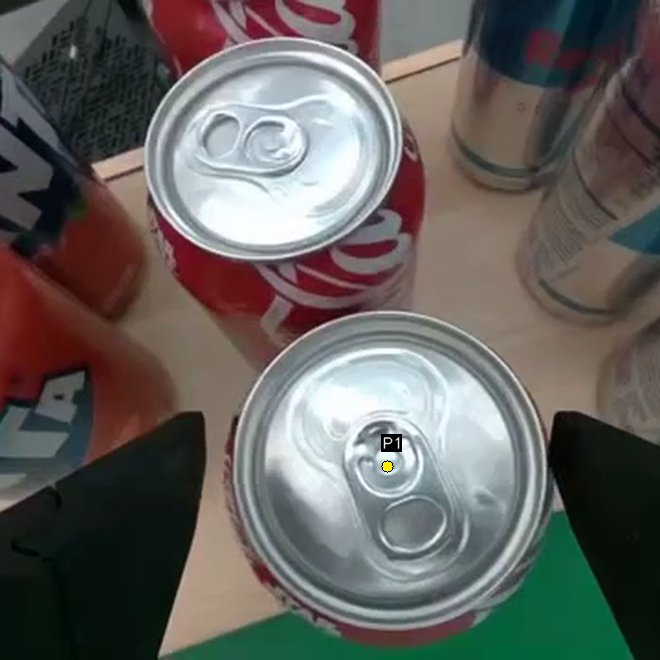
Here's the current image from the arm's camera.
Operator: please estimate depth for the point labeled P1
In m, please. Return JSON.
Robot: {"estimate_m": 0.093}
